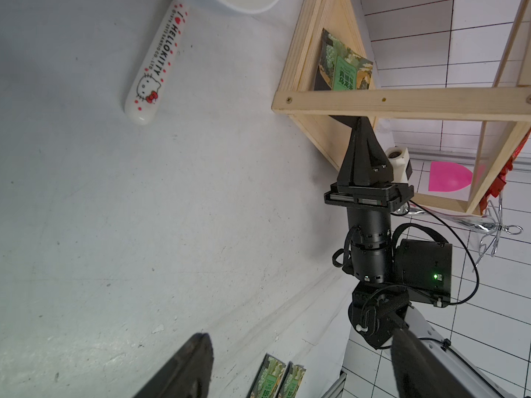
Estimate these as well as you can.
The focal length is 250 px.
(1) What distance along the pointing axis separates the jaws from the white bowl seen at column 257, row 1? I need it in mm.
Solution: approximately 124 mm
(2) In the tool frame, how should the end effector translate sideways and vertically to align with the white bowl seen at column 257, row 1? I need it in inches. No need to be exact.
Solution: 1 in left, then 5 in up
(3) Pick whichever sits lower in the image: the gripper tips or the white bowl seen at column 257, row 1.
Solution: the gripper tips
